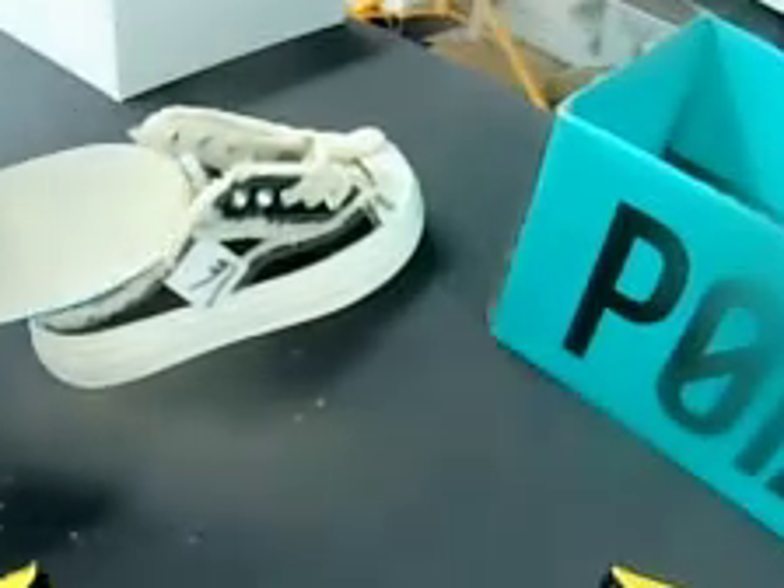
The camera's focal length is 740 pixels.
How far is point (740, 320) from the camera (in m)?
0.314
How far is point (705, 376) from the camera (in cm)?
34.2
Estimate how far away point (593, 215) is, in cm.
34.8
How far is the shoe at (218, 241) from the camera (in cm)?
43.4
